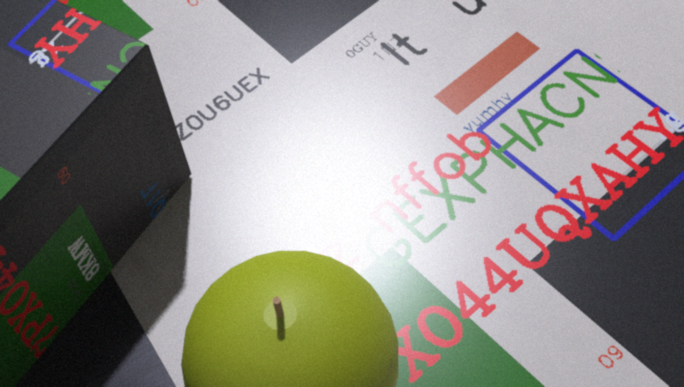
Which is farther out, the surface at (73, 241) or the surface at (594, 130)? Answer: The surface at (594, 130)
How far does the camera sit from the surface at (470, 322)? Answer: 0.393 meters
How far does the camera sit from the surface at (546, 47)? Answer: 0.463 meters
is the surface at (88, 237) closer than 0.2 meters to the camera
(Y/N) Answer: N
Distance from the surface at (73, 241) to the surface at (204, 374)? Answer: 0.087 meters
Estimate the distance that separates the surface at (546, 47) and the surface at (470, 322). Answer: 0.143 meters
